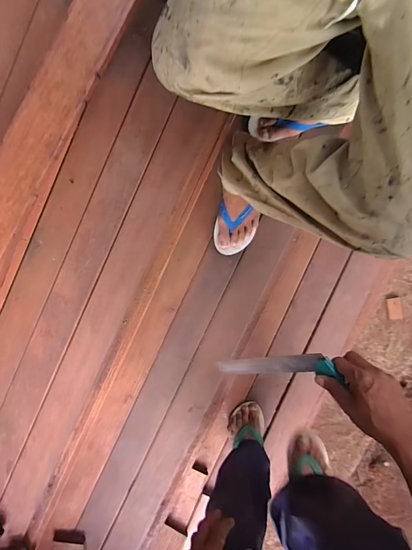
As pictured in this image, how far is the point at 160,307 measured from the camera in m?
0.87

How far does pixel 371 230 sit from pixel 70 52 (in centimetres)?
49.1

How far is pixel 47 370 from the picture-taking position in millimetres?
778

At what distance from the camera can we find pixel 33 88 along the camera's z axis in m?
0.47

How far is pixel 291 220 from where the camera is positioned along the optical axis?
592 mm

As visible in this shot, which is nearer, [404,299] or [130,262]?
[130,262]

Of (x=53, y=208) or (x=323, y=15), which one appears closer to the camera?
(x=323, y=15)

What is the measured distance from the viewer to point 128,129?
707mm

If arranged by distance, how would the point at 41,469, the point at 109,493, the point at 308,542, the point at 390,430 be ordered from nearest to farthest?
1. the point at 390,430
2. the point at 308,542
3. the point at 41,469
4. the point at 109,493

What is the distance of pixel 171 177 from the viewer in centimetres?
71.6

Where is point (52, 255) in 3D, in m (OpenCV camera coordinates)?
(-0.353, -0.048, 0.737)

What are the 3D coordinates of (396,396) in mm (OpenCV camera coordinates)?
(256, 162, 497)

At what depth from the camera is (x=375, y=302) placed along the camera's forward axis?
1.09 meters

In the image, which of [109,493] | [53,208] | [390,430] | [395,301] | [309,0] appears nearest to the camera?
[309,0]

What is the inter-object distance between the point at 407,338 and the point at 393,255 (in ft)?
2.70

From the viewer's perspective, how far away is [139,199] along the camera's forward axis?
28.43 inches

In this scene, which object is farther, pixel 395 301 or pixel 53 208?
pixel 395 301

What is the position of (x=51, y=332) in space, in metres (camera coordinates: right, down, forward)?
(-0.362, 0.130, 0.762)

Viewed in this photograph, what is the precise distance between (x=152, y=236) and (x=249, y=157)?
259 millimetres

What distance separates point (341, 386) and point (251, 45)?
0.50 meters

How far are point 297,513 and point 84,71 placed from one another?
32.35 inches

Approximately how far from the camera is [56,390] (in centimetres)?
78.0

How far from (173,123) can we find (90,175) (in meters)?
0.22
